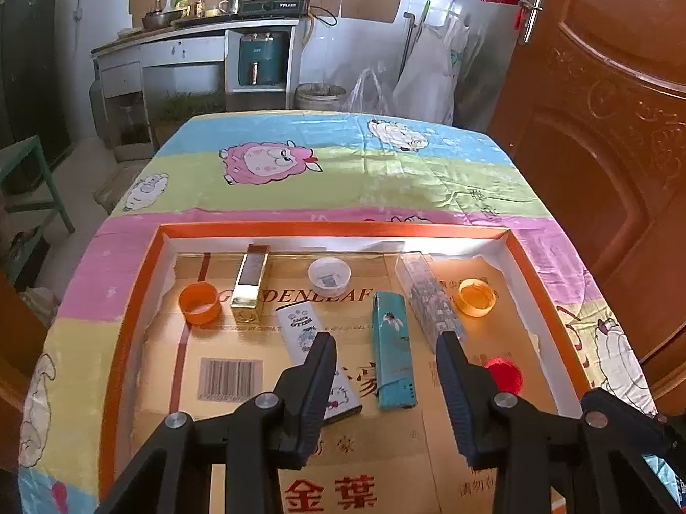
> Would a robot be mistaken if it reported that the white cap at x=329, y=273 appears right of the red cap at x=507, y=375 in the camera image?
yes
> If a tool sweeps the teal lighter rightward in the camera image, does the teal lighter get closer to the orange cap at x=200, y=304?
no
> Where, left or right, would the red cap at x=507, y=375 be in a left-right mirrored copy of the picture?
left
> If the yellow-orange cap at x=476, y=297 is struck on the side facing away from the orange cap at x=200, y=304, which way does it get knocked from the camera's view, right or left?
left
